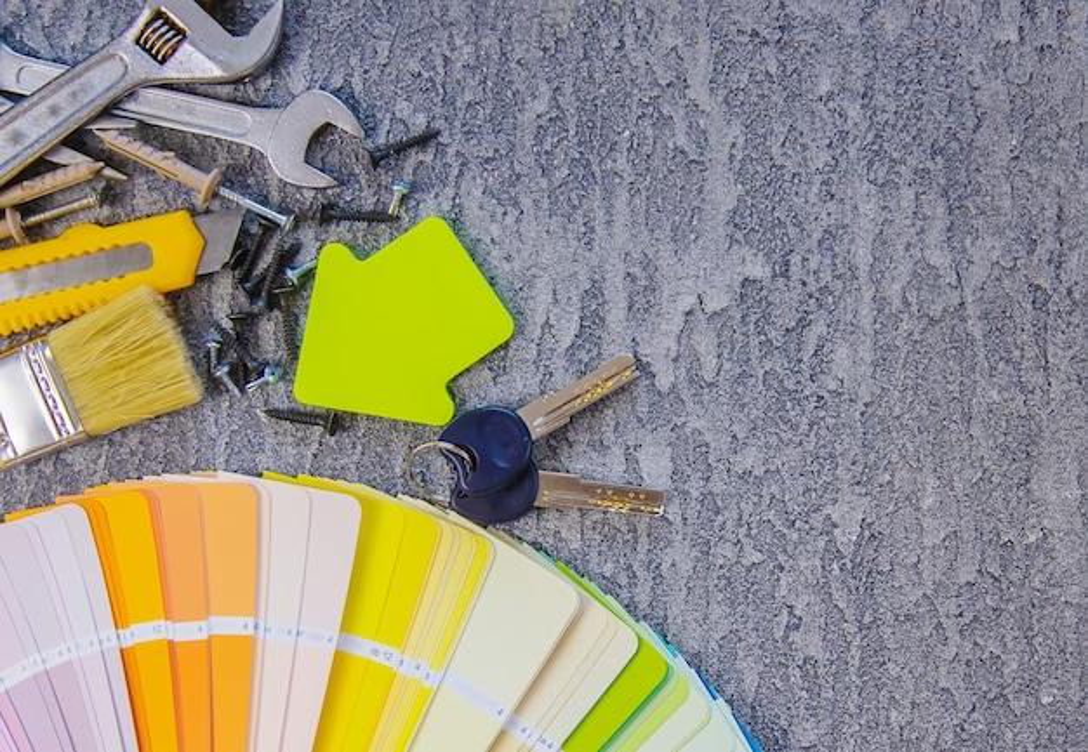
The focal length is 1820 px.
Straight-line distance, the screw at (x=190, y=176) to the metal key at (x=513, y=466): 5 in.
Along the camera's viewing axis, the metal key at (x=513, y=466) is 21 in out.
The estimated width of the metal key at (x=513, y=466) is 1 in.
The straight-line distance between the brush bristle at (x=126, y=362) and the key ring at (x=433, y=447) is 4 in.
